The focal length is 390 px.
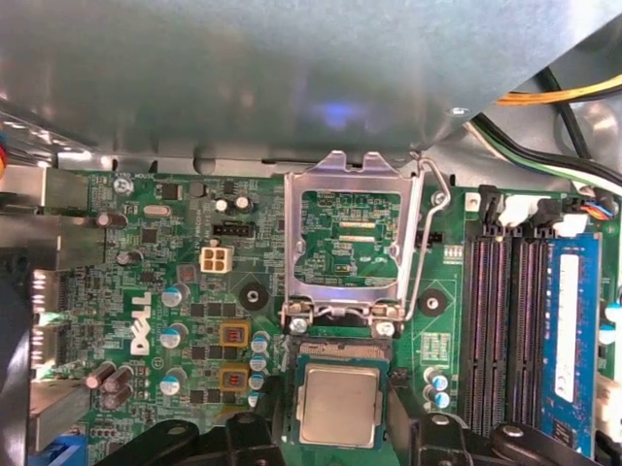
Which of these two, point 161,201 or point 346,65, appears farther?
point 161,201

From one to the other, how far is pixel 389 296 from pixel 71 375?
0.14 m

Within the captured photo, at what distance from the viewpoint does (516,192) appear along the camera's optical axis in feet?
0.53

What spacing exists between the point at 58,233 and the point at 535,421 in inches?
7.68

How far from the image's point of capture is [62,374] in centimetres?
15.8

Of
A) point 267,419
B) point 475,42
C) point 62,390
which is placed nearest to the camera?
point 475,42

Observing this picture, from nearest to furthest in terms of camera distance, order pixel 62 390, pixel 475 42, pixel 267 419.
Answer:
pixel 475 42 < pixel 267 419 < pixel 62 390

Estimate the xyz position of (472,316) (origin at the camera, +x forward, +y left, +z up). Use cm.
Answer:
(15.6, -6.6, -3.2)

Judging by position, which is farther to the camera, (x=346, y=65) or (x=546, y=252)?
(x=546, y=252)

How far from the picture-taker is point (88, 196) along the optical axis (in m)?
0.16

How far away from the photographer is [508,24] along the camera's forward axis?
0.181 ft

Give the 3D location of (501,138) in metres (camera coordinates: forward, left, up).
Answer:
(0.151, -0.076, 0.040)

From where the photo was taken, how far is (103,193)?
160 mm

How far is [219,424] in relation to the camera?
155 mm

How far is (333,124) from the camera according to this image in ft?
0.36

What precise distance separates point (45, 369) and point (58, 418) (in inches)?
1.05

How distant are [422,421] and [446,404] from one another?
47 mm

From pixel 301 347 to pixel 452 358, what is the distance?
6.4 cm

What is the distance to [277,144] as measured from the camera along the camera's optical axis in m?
0.14

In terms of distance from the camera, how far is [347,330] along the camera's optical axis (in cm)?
16.0

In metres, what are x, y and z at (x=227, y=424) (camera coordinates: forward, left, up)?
(0.111, 0.024, -0.054)

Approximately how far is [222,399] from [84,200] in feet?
0.33
